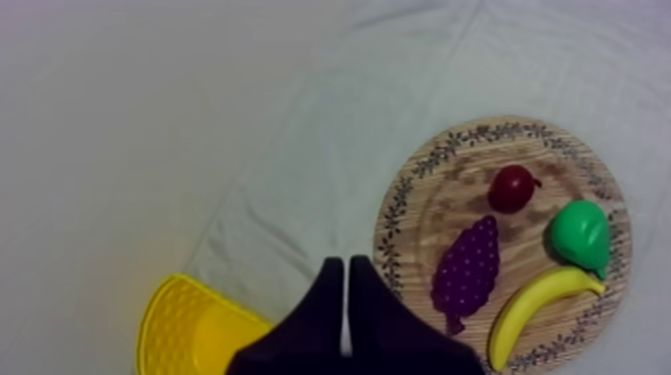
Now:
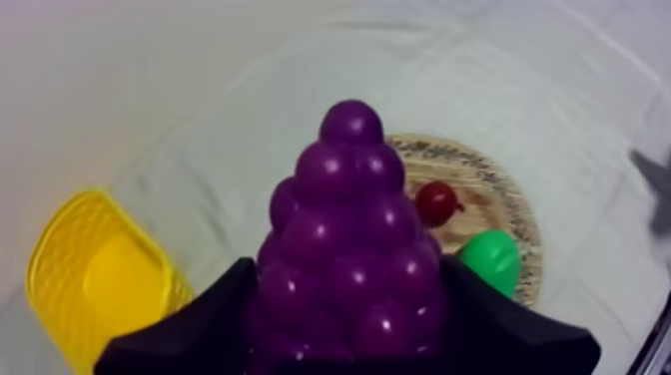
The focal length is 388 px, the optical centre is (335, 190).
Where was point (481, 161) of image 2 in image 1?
[544, 128]
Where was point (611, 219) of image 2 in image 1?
out of view
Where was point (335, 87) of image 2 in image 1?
[376, 93]
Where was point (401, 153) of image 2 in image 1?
[465, 143]
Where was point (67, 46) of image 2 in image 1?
[96, 152]
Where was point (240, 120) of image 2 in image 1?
[293, 156]
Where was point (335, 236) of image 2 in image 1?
moved
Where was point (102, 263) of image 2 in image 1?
[205, 334]
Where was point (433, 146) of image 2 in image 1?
[494, 127]
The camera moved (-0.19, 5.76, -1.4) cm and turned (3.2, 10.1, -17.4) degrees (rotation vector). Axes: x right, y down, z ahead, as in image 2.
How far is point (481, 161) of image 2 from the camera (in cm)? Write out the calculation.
In image 1: (544, 128)
Lens distortion: too large to triangulate
Estimated depth ≈ 49.4 cm
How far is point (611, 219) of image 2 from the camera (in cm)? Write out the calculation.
In image 1: out of view, so can't triangulate
Estimated depth ≈ 44.6 cm
